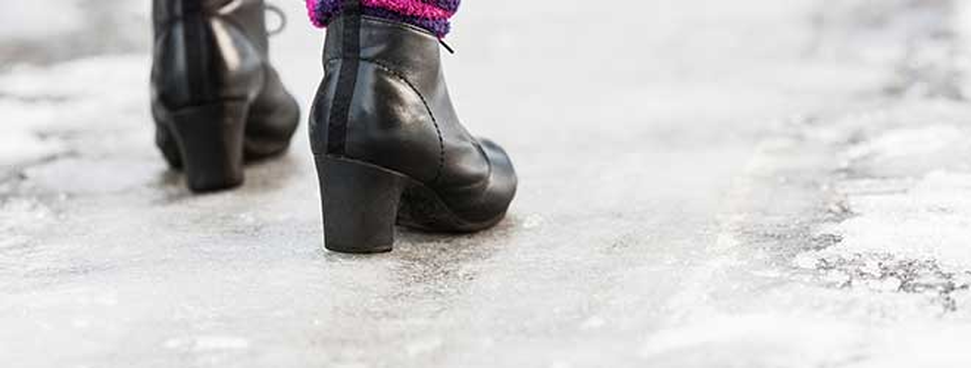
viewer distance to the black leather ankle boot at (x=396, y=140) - 1.5 metres
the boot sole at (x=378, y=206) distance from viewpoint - 1.5 metres
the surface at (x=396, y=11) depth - 1.5 metres
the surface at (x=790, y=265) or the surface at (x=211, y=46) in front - the surface at (x=790, y=265)
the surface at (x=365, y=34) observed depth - 1.5 metres
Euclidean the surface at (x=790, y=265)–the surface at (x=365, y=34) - 0.3 metres
